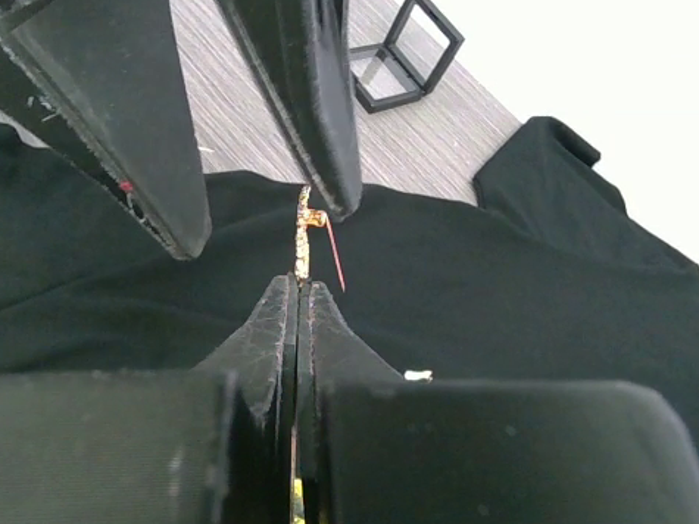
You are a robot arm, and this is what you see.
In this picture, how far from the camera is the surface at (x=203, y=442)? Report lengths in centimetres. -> 3.9 cm
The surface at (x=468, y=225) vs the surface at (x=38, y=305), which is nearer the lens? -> The surface at (x=38, y=305)
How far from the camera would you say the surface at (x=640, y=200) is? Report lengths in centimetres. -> 59.4 cm
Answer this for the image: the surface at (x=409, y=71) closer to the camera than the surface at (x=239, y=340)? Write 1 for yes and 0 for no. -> 0
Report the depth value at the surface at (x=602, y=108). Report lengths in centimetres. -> 57.3 cm
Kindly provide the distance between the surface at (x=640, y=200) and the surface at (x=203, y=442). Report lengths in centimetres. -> 63.7 cm
